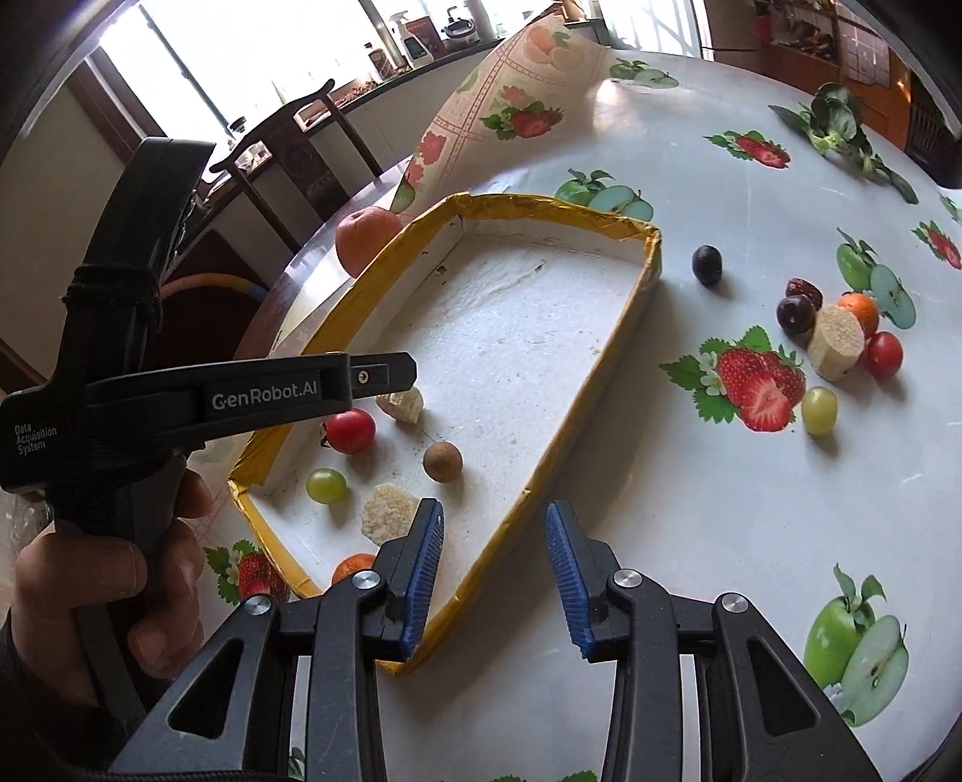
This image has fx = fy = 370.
The small round brown fruit at pixel <442, 460>: how wide, in inches? Answer: 0.8 in.
Tell me the distance from the camera to the green grape at pixel <325, 484>. I need it in inches. Answer: 8.3 in.
Could you tell me how far apart the green grape at pixel <325, 484> and the red tomato at pixel <349, 430> really are, in inches? Answer: 1.5 in.
